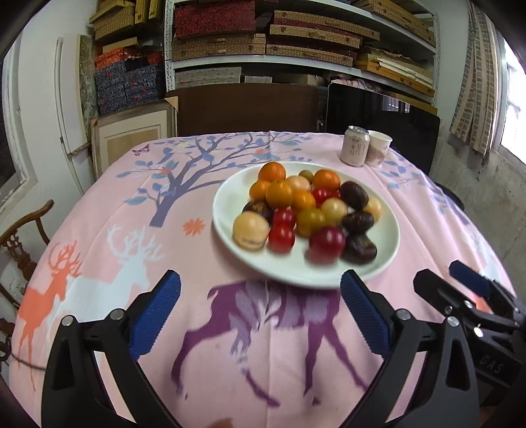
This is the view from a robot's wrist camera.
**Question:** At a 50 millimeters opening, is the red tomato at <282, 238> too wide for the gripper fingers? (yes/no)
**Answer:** no

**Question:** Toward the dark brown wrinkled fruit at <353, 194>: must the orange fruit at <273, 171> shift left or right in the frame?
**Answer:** right

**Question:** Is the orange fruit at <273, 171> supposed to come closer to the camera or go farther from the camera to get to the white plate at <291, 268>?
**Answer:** closer

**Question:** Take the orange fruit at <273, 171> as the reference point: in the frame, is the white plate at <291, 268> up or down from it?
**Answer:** down

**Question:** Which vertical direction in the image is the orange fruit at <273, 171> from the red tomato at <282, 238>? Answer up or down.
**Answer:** up

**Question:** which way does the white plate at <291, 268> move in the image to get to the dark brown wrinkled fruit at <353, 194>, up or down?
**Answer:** up

